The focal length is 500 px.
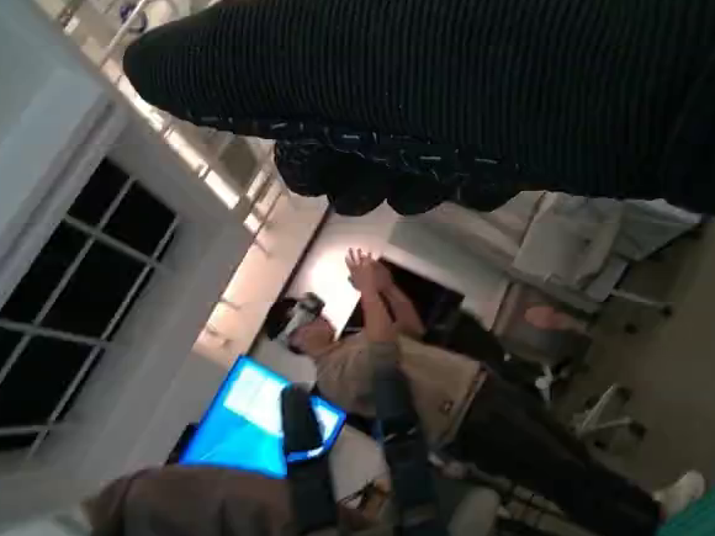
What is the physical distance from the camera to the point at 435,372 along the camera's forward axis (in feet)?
5.673

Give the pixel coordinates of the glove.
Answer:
[480, 90]

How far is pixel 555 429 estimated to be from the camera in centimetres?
174.0

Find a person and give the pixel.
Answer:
[381,338]

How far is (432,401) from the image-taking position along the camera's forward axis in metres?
1.694

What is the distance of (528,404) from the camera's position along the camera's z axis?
69.09 inches

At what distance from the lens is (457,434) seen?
1.669 metres
